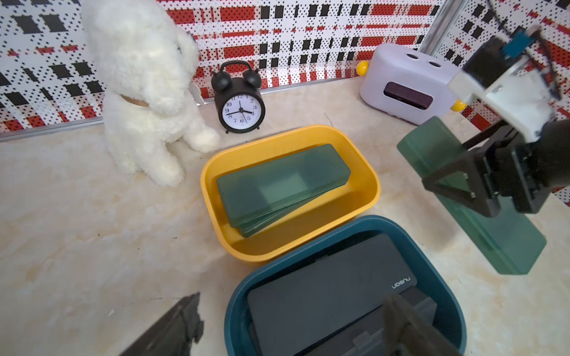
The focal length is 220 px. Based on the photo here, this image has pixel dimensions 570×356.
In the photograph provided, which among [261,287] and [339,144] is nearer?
[261,287]

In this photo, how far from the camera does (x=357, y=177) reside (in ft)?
1.207

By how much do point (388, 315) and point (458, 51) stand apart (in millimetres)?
789

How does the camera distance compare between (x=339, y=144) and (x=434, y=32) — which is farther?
(x=434, y=32)

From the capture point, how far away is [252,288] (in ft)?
0.804

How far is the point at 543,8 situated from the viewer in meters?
0.458

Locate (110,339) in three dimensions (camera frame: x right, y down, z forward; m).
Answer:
(-0.192, 0.167, 0.245)

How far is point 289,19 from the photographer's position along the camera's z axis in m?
0.484

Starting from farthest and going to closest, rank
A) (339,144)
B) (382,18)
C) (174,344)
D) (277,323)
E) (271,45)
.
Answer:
1. (382,18)
2. (271,45)
3. (339,144)
4. (277,323)
5. (174,344)

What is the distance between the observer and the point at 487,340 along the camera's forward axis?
28.2 centimetres

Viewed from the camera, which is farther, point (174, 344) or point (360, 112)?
point (360, 112)

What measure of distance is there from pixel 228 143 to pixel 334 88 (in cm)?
31.3

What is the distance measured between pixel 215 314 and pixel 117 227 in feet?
0.594

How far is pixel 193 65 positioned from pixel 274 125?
8.10 inches

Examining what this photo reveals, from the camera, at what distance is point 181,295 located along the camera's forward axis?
0.275 meters

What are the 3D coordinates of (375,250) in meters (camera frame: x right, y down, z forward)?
(0.114, 0.086, 0.276)

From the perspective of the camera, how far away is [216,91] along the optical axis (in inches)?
15.15

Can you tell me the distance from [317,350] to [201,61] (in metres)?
0.506

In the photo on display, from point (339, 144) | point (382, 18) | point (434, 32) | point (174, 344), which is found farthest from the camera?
point (434, 32)

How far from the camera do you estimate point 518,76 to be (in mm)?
196

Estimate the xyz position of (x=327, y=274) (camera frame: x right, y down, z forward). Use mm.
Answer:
(49, 105, 253)

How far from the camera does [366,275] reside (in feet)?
0.843

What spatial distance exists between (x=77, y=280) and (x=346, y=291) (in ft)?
1.059
